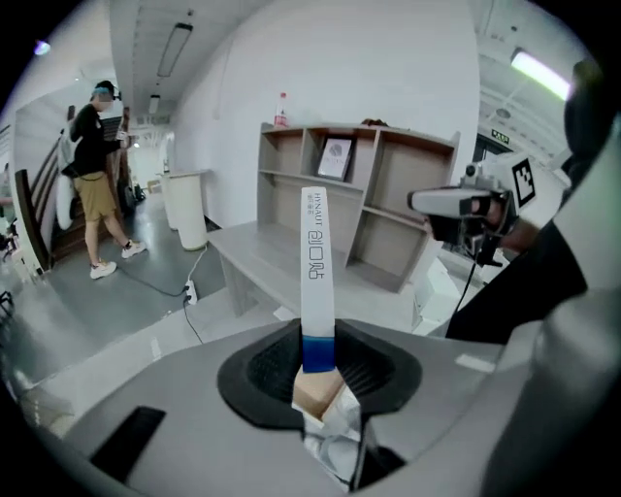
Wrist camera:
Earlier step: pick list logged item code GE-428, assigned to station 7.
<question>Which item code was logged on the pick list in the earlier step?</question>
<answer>Item code GE-428</answer>
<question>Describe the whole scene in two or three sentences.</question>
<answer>A black gripper holds a slim white and blue package upright above a grey surface in a bright indoor room. Behind it is a grey desk with shelves against a white wall, and a person in a dark top and tan shorts stands on the left. Another handheld or robotic device with a black and white square marker is visible on the right.</answer>
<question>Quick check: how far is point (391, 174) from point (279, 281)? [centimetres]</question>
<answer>60.5 cm or so.</answer>
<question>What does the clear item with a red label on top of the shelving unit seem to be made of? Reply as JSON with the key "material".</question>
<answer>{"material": "plastic"}</answer>
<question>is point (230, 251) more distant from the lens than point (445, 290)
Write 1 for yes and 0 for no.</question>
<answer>0</answer>
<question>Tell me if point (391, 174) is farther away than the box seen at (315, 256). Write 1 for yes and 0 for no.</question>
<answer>1</answer>
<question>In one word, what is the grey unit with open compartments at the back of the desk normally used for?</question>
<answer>Storage</answer>
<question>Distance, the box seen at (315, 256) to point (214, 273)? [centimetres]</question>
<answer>Close to 125.0 cm.</answer>
